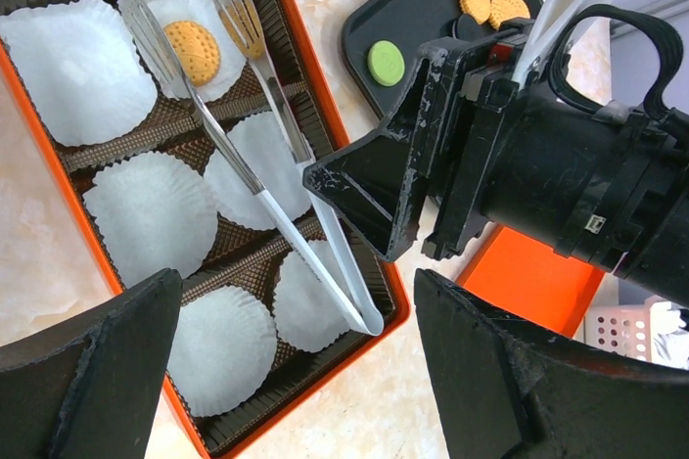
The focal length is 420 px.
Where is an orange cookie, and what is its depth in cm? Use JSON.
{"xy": [192, 38], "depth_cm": 31.9}
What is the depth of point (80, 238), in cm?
28.6
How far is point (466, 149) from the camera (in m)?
0.164
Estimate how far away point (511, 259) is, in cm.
52.6
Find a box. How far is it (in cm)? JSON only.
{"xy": [247, 253], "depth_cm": 33.1}
